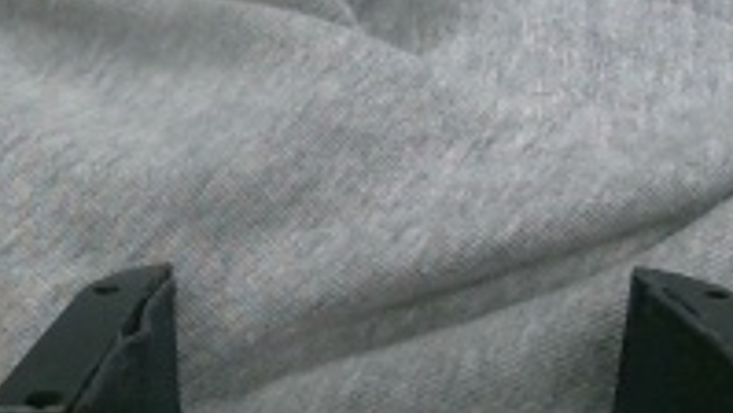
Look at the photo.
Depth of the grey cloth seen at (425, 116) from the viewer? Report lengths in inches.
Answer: 4.6 in
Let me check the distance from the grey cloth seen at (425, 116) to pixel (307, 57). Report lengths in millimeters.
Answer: 20 mm
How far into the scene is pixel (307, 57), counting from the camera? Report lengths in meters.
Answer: 0.121 m
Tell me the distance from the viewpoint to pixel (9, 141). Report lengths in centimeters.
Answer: 10.8 cm
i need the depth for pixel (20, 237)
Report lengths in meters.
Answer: 0.101 m
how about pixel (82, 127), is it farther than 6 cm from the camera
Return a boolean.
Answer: true
